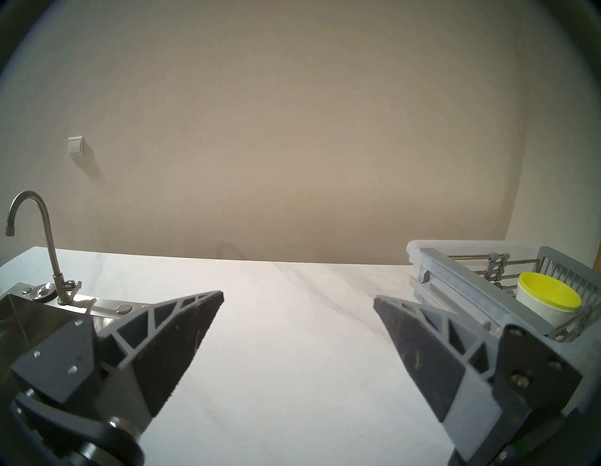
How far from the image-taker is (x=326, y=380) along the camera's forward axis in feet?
1.223

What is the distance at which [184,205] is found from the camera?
0.956 metres

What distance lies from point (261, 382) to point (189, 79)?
39.52 inches

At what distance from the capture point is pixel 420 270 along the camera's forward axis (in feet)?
1.110

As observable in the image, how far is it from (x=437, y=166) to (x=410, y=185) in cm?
15.8

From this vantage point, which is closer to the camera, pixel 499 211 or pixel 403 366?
pixel 403 366

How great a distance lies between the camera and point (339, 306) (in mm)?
584

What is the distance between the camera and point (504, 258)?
1.255ft

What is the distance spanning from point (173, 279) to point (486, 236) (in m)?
1.520

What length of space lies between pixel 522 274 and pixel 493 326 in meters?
0.193

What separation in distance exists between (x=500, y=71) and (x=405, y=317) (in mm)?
1510

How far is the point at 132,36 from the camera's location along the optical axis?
27.13 inches

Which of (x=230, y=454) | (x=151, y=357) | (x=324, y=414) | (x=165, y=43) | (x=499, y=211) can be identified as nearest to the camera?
(x=151, y=357)

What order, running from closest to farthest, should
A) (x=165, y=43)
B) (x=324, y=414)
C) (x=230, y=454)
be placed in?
1. (x=230, y=454)
2. (x=324, y=414)
3. (x=165, y=43)

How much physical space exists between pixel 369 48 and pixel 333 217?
71.2 cm

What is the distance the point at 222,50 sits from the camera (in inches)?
30.10

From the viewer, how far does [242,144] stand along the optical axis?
35.27 inches

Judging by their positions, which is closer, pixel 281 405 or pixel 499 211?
pixel 281 405

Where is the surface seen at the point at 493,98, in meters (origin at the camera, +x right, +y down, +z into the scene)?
(0.963, -0.660, 0.917)

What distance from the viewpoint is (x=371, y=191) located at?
3.333 feet

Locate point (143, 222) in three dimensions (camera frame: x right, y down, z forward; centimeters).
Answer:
(-69.6, -4.4, 95.8)

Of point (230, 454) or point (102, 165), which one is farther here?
point (102, 165)

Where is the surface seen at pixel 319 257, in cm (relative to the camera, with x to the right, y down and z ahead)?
(9.9, 12.4, 110.0)
